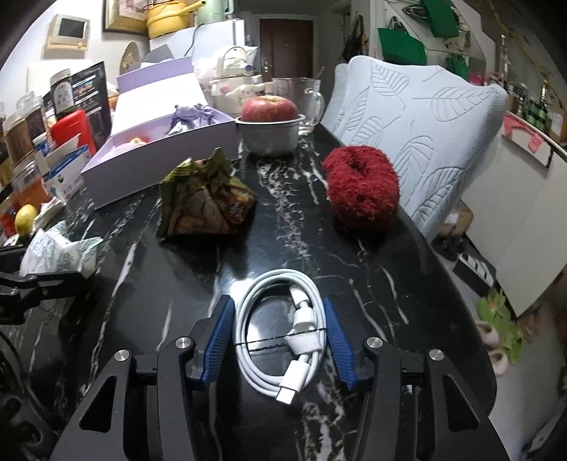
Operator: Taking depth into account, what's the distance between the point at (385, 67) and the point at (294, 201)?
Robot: Roughly 46.6 cm
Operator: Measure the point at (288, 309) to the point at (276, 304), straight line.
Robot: Roughly 0.8 cm
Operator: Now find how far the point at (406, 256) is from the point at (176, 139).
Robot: Roughly 27.9 cm
